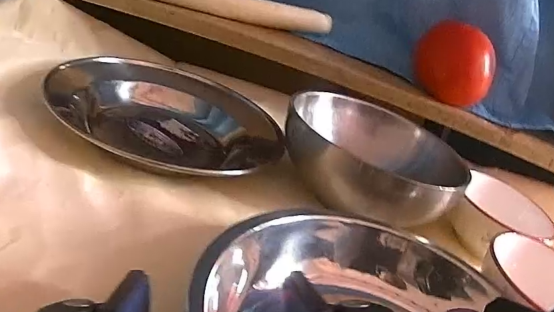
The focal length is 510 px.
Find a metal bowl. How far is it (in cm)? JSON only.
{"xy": [167, 120], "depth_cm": 34.8}
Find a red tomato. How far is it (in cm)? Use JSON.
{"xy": [452, 53], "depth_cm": 35.6}
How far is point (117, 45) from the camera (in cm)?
41.4
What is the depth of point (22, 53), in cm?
34.4
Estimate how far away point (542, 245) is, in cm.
26.1
